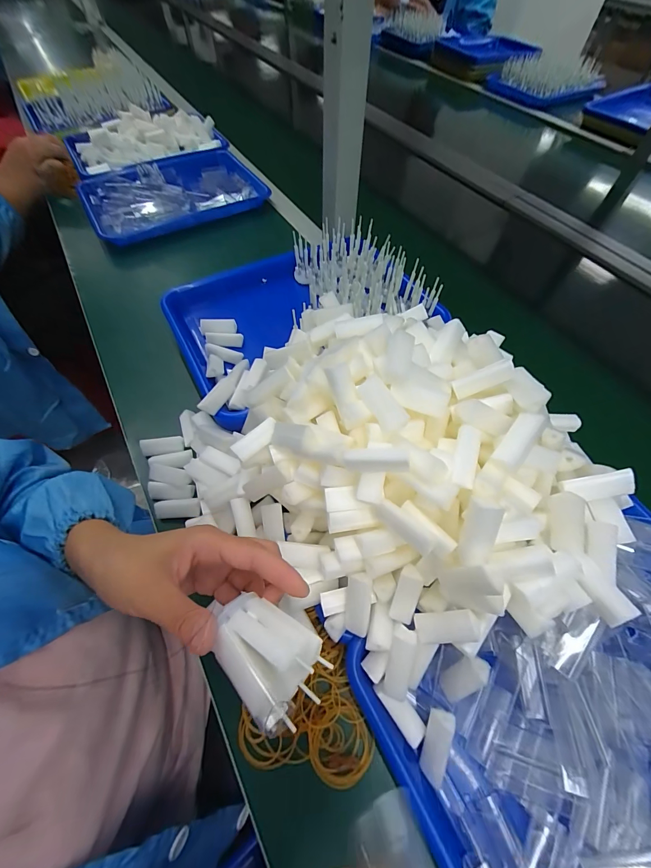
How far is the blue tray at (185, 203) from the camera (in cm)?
68.4
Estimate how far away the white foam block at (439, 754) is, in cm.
25.0
